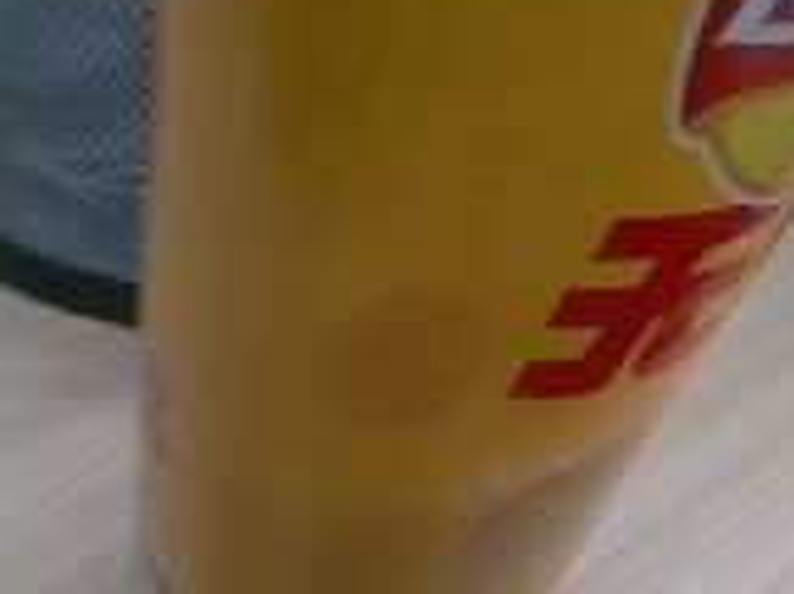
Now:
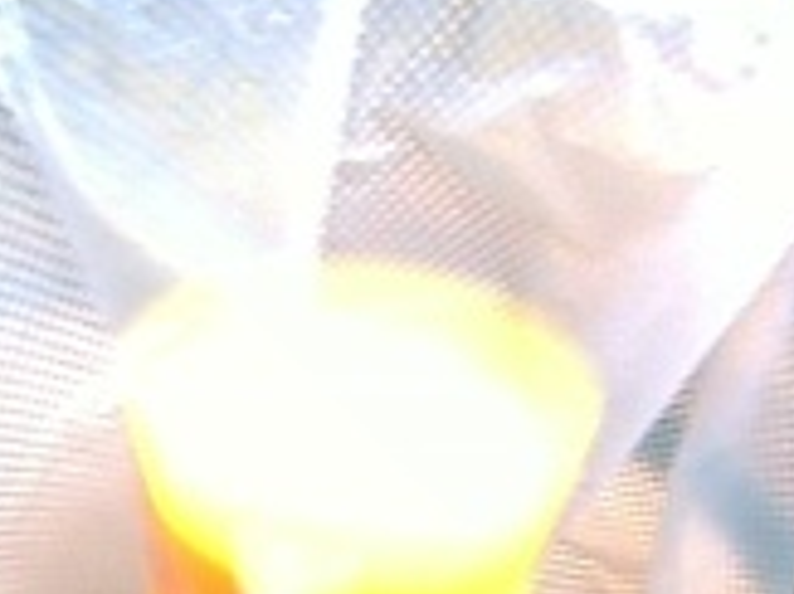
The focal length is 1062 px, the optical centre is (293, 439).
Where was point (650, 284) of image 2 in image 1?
out of view
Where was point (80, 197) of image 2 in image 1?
out of view
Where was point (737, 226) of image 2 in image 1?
out of view
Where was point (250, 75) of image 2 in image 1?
out of view
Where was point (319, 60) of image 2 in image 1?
out of view
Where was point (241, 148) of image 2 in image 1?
out of view
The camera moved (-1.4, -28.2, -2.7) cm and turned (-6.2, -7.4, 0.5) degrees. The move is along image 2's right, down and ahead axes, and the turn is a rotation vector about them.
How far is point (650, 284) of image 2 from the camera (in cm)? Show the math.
In image 1: out of view, so can't triangulate
Depth by eye ≈ 21.2 cm
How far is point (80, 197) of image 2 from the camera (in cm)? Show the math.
In image 1: out of view, so can't triangulate
Depth by eye ≈ 18.5 cm
